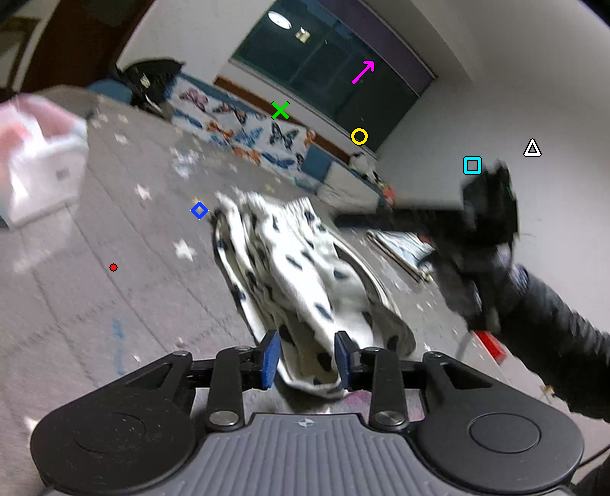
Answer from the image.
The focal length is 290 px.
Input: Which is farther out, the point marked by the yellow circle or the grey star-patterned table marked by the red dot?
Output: the point marked by the yellow circle
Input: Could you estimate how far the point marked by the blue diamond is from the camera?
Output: 0.32 m
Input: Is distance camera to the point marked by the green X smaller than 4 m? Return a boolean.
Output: true
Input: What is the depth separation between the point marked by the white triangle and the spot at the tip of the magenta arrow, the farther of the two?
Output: 0.77 m
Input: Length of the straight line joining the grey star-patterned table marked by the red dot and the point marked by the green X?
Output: 2.55 m
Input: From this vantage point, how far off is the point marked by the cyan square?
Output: 2.14 m
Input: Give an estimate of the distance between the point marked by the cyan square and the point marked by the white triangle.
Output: 0.63 m
